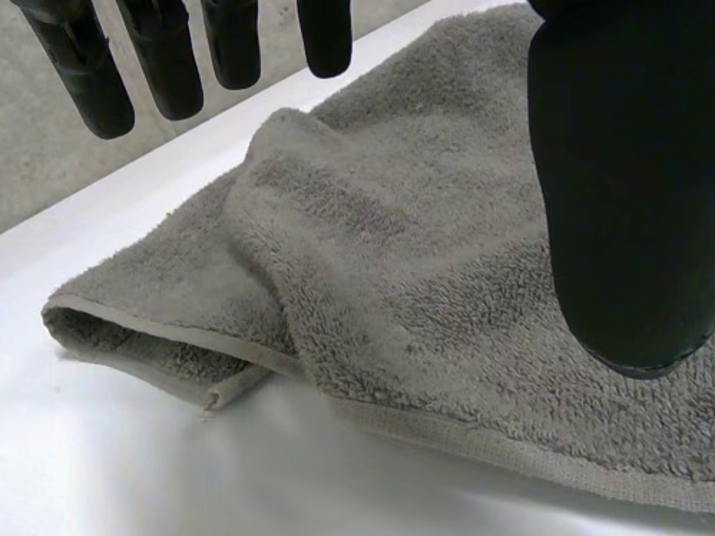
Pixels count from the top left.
please estimate depth for pixel (98,212)
I need it in centimeters. Round it.

51

So how far away from us is pixel (251,389) in this picture, in centimeters? Round it.

23

Judge whether pixel (215,503) lies more than 11 cm away from the camera.

Yes

Distance of pixel (98,212) relative to pixel (251,389), in centimeters? Round it.

36

Pixel (0,416) is how far from the camera, in centimeters? Round it.

28

Pick the nearer of pixel (176,141) and pixel (207,152).

pixel (207,152)

